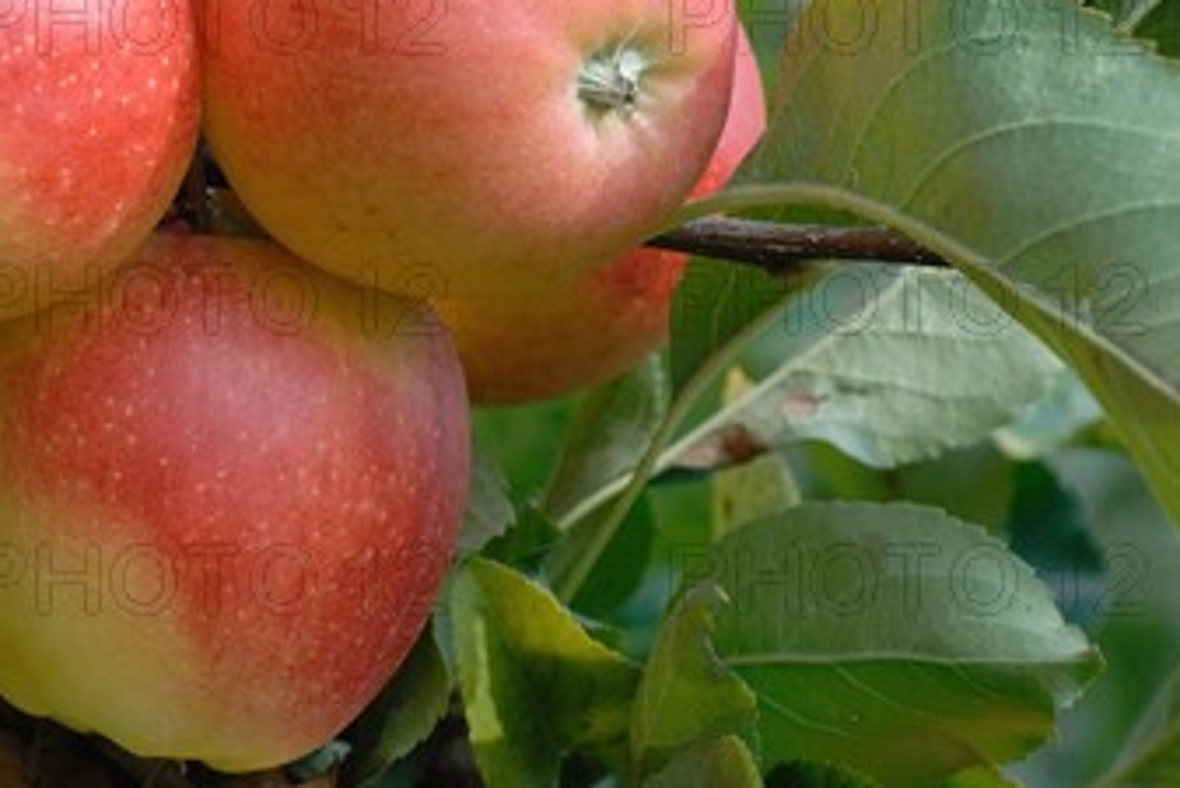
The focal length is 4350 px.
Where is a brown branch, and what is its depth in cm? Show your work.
Location: (793, 243)
Edge pixels: (649, 239), (947, 260)
Apparent size = sqrt((947 - 649)^2 + (260 - 239)^2) = 299 px
Actual size: about 3.6 cm
Depth = focal length * actual size / apparent size = 4350 * 3.6 / 299 = 52.4 cm
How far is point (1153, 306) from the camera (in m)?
0.476
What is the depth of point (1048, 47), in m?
0.487
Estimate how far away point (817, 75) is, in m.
0.510
